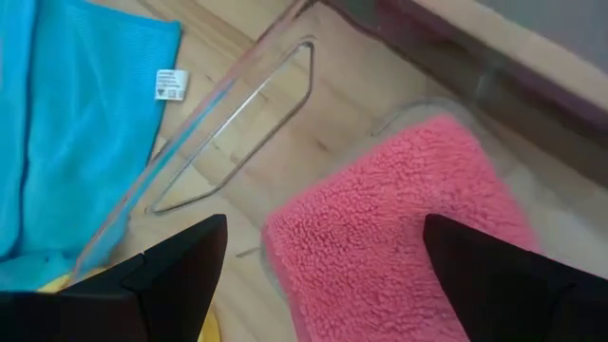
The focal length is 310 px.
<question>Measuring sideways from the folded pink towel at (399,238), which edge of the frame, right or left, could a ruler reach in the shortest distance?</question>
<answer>right</answer>
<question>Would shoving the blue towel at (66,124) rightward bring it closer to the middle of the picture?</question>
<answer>yes</answer>
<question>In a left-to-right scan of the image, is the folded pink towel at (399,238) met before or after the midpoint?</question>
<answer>after</answer>
